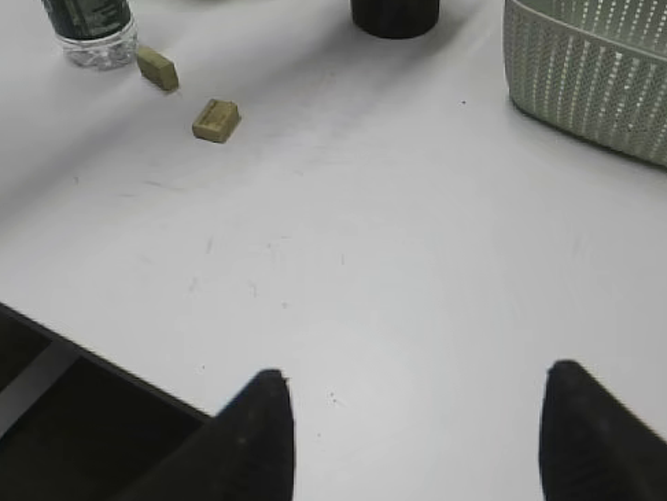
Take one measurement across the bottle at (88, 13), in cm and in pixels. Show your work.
Actual size ≈ 5.6 cm
Endpoints: (53, 25), (127, 0)
Apparent size = √((127 - 53)² + (25 - 0)²) = 78 px
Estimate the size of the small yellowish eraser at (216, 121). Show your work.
Actual size ≈ 3.3 cm
Endpoints: (205, 139), (229, 102)
Apparent size = √((229 - 205)² + (139 - 102)²) = 44 px
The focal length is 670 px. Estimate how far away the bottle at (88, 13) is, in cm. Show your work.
Depth = focal length × actual size / apparent size = 670 × 5.6 / 78 = 48.1 cm
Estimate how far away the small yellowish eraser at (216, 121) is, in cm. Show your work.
Depth = focal length × actual size / apparent size = 670 × 3.3 / 44 = 50.2 cm
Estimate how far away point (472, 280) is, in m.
0.419
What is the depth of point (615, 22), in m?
0.562
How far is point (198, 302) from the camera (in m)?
0.402
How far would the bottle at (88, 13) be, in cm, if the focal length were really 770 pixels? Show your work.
Depth = focal length × actual size / apparent size = 770 × 5.6 / 78 = 55.3 cm
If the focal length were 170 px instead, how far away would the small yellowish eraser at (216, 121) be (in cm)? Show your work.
Depth = focal length × actual size / apparent size = 170 × 3.3 / 44 = 12.8 cm
